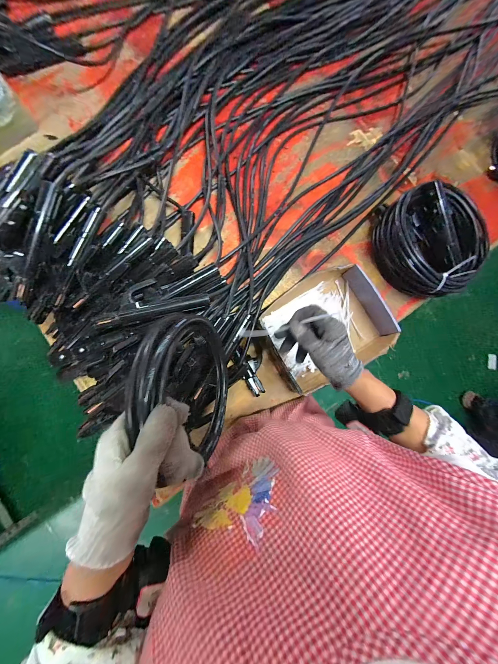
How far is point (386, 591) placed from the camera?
147 millimetres

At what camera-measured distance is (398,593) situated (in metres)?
0.146

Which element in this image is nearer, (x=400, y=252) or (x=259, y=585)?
(x=259, y=585)

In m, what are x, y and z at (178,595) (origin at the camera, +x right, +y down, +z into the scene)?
(-0.055, 0.206, 0.190)

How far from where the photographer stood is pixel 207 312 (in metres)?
0.468

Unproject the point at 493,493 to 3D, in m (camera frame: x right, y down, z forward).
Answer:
(0.164, 0.108, 0.163)

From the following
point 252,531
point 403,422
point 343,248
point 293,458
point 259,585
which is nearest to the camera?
point 259,585

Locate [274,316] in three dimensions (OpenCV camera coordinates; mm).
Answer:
(54, -33, 521)

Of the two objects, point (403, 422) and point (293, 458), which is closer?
point (293, 458)

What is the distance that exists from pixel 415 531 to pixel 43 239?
57.2cm

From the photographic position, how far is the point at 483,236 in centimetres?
51.6

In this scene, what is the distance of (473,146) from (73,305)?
0.984 m

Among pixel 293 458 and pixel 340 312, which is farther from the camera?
pixel 340 312

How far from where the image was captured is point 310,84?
0.605 metres

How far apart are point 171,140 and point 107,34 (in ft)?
1.197

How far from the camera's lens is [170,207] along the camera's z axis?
21.66 inches

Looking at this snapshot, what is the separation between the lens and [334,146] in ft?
1.948

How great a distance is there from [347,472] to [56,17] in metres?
1.096

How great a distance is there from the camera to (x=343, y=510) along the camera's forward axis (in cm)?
19.0

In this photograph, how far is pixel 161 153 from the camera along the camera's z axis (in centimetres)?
52.3

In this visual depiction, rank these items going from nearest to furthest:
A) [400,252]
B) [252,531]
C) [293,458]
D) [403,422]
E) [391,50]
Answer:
[252,531]
[293,458]
[403,422]
[400,252]
[391,50]

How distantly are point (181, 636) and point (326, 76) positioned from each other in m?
0.992

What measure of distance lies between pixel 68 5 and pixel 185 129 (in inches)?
17.44
